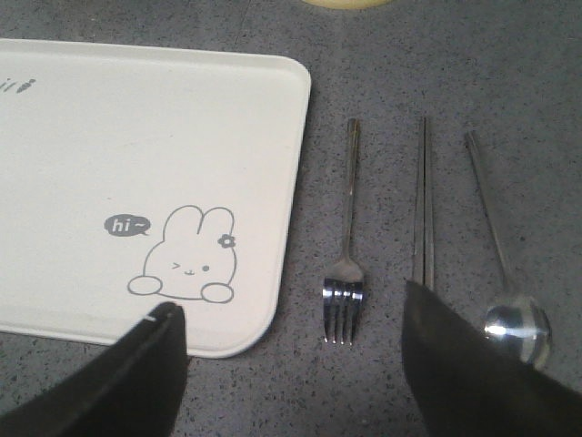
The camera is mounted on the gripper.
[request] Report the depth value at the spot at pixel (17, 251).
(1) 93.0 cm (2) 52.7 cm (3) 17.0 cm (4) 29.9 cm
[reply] 4
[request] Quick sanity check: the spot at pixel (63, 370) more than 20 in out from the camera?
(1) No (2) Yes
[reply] 1
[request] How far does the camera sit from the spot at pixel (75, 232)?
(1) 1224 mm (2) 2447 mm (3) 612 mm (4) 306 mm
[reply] 4
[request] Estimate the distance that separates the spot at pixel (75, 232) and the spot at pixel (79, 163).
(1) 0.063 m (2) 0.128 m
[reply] 1
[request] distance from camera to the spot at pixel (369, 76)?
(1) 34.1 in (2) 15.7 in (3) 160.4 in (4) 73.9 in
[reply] 2
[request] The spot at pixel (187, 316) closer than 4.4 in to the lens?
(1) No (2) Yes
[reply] 1
